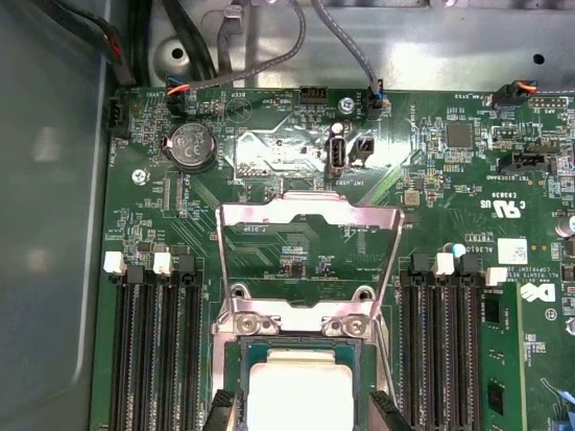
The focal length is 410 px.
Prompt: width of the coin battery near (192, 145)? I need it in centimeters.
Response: My estimate is 2.2 cm.

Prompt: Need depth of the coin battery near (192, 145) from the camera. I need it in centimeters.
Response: Depth: 18.5 cm.

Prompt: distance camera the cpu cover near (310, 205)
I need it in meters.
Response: About 0.131 m.

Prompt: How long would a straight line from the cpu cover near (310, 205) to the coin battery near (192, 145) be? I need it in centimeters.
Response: About 7.9 cm.

